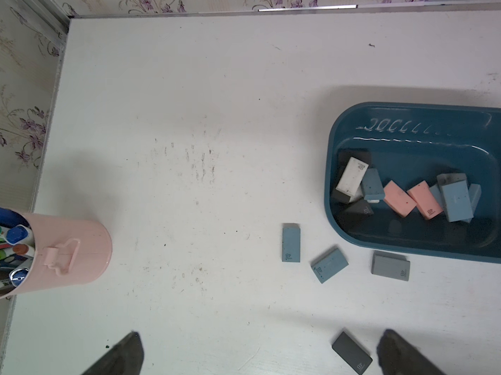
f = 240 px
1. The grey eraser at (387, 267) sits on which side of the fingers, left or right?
Right
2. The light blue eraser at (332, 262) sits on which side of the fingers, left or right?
Right
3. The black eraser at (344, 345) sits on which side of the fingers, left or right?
Right
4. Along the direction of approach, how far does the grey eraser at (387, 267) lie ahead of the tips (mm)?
Roughly 184 mm
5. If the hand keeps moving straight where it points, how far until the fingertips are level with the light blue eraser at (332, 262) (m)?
Roughly 0.193 m
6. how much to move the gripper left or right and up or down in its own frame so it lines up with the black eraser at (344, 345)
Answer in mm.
Right by 106 mm, down by 197 mm
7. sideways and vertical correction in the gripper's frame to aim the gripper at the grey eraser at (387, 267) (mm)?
Right by 164 mm, down by 117 mm
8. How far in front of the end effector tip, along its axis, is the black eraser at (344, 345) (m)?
Roughly 0.137 m
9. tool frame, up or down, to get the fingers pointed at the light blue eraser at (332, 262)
Down
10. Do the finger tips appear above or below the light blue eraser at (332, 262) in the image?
Below
